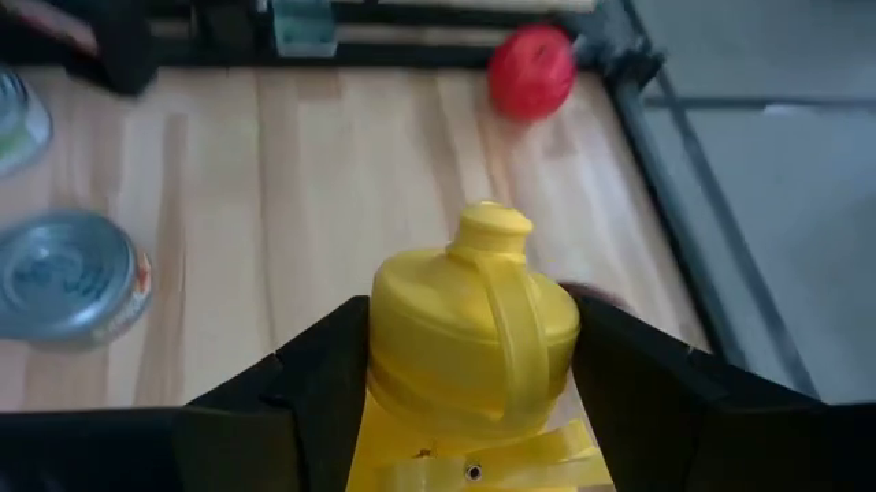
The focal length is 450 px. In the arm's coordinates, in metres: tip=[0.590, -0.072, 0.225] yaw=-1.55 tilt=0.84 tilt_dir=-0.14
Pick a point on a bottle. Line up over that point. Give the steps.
Bottle: pixel (472, 330)
Where the gripper would land: (479, 319)
Error right in the picture ≈ -0.007 m
Error up in the picture ≈ -0.009 m
Picture right, in the arm's axes = (cos(yaw), sin(yaw)) = (cos(-1.55), sin(-1.55)) = (0.021, -1.000)
Picture up, in the arm's axes = (-sin(yaw), cos(yaw)) = (1.000, 0.021)
Move = error right × picture right + error up × picture up = -0.007 × (0.021, -1.000) + (-0.009) × (1.000, 0.021) = (-0.009, 0.007) m
Goal = tip + move = (0.590, -0.072) + (-0.009, 0.007) = (0.581, -0.065) m
Length of the move = √((-0.009)² + 0.007²) = 0.011 m
Lined up before moving (within 0.02 m)? 0.011 < 0.02, so yes
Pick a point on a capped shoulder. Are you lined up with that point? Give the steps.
Capped shoulder: pixel (490, 234)
Where the gripper would land: (479, 319)
Error right in the picture ≈ -0.003 m
Error up in the picture ≈ 0.011 m
Picture right, in the arm's axes = (cos(yaw), sin(yaw)) = (cos(-1.55), sin(-1.55)) = (0.021, -1.000)
Picture up, in the arm's axes = (-sin(yaw), cos(yaw)) = (1.000, 0.021)
Move = error right × picture right + error up × picture up = -0.003 × (0.021, -1.000) + 0.011 × (1.000, 0.021) = (0.011, 0.003) m
Goal = tip + move = (0.590, -0.072) + (0.011, 0.003) = (0.601, -0.069) m
Length of the move = √(0.011² + 0.003²) = 0.011 m
Lined up (within 0.02 m)? 0.011 < 0.02, so yes
